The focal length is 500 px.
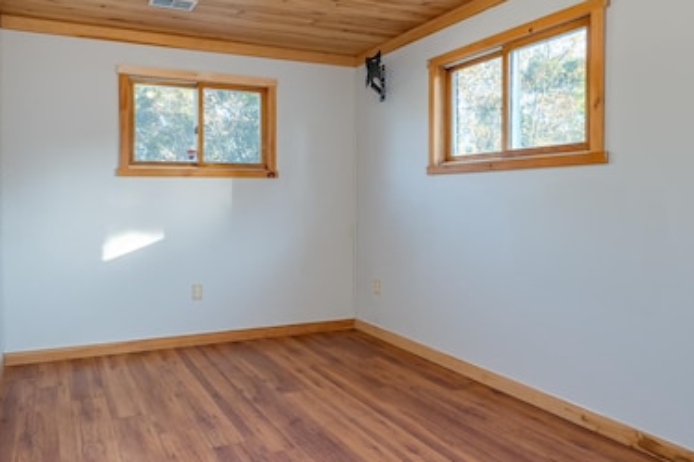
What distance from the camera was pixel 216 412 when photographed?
2.60 metres

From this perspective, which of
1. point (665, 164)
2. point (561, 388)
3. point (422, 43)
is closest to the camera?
point (665, 164)

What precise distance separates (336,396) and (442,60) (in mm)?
2257

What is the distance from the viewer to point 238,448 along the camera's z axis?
226 centimetres

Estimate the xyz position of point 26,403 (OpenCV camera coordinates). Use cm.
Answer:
(-174, 94, 253)

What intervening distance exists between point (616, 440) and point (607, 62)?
1.76m

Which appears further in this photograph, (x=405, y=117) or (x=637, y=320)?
(x=405, y=117)

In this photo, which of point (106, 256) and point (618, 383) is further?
point (106, 256)

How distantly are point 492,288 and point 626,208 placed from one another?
2.93ft

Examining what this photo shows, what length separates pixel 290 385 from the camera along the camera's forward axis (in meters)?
3.05

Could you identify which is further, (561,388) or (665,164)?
(561,388)

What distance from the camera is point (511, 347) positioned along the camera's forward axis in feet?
10.2

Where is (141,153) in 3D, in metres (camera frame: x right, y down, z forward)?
(-1.52, -0.57, 3.49)

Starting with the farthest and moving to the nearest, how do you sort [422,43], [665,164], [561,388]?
1. [422,43]
2. [561,388]
3. [665,164]

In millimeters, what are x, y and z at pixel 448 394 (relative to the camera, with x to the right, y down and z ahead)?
(538, 920, 3067)

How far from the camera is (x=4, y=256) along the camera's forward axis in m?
2.99

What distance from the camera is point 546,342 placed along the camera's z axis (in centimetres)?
293

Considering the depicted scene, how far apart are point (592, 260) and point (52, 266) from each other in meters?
3.20

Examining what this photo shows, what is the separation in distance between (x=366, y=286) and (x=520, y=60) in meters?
2.08

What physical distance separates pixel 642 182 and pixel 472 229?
1.02 m

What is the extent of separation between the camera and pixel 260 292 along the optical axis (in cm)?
401

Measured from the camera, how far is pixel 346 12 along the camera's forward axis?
3282 mm

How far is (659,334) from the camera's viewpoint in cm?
248
